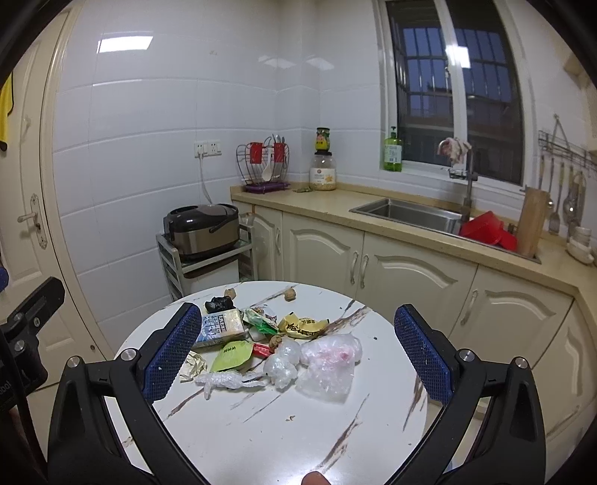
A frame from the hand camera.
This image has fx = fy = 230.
1. From this vantage point, how far off is the spot at (475,309) in inches? Just the number.
21.5
2. From this vantage point, how far off is the spot at (400,106) in inches? Just the number.
41.8
3. From this vantage point, how far off is the spot at (479,180) in inches? Just the number.
34.1
4. From this vantage point, how far off is the spot at (245,82) in inches? Just the number.
43.5
5. From this vantage point, how far off is the spot at (303,288) in inches? Just the number.
21.3
6. From this vantage point, how far off is the spot at (448,306) in inches? Just the number.
24.2
7. From this vantage point, how far off is the spot at (333,81) in inches? Just the number.
46.8
8. From the spot at (303,288), how far is the spot at (448,306) in inches? Just the number.
19.6
